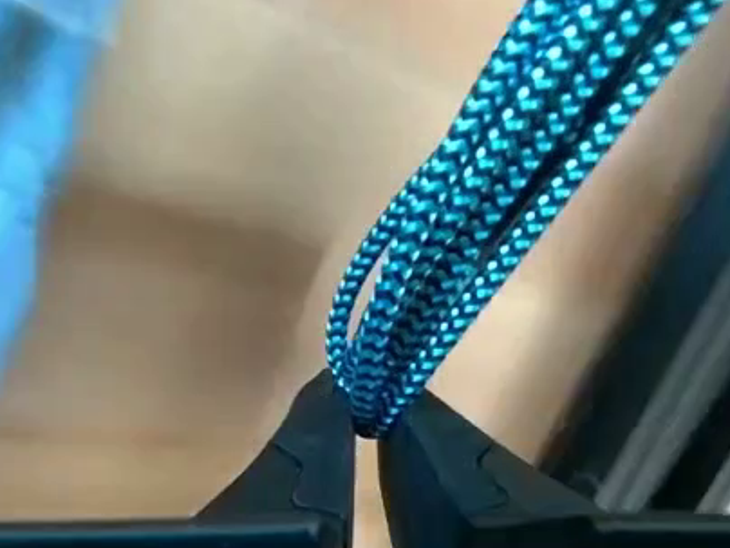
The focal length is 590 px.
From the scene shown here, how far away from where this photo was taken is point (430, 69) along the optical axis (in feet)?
0.402

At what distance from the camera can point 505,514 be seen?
5.8cm

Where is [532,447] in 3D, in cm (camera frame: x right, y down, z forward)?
(5.4, 5.7, 19.5)

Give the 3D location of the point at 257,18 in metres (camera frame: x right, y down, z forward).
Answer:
(-0.019, -0.045, 0.103)

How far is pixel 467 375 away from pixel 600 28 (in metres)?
0.116

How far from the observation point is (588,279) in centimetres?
17.2

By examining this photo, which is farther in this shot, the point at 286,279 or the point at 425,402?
the point at 286,279

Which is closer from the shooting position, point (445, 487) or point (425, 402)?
point (445, 487)

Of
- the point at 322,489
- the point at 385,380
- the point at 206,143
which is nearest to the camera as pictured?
the point at 322,489

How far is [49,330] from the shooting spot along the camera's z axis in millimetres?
108

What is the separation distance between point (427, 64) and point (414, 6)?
0.011m

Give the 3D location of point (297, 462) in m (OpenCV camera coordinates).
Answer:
(-0.008, 0.022, 0.068)

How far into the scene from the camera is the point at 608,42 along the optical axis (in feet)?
0.216

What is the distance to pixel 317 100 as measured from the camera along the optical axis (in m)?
0.115

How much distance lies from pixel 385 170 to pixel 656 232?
0.307 ft

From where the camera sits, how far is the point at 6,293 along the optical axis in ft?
0.333

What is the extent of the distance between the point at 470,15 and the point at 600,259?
8.2cm

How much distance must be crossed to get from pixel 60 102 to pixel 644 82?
8.5 cm

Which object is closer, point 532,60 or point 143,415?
point 532,60

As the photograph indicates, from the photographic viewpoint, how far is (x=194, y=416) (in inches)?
5.23

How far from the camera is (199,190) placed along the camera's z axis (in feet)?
0.364

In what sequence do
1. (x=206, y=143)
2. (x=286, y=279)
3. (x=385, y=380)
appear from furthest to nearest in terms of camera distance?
1. (x=286, y=279)
2. (x=206, y=143)
3. (x=385, y=380)

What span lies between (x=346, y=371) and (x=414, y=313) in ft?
0.058
